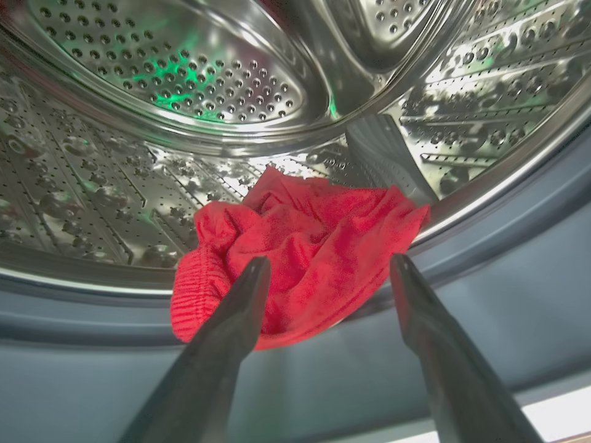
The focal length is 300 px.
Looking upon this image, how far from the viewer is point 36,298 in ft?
0.540

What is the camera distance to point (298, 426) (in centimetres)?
13.7

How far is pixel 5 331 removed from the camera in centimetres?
14.7

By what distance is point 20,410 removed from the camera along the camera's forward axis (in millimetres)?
129

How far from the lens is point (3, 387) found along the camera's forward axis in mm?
132

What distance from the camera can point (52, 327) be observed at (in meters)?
0.159

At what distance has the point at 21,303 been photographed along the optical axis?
158 mm

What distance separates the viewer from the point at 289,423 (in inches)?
5.47

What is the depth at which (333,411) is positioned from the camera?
13.6 cm
